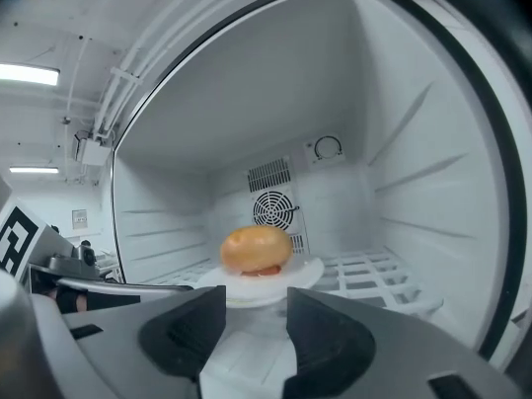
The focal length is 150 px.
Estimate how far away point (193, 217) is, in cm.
32.4
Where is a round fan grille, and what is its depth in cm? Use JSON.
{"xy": [273, 209], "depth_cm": 27.7}
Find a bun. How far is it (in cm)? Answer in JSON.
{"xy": [256, 248], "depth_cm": 16.8}
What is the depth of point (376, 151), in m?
0.143
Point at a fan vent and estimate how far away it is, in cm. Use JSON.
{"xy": [271, 174], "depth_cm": 28.2}
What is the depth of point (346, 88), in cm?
13.6
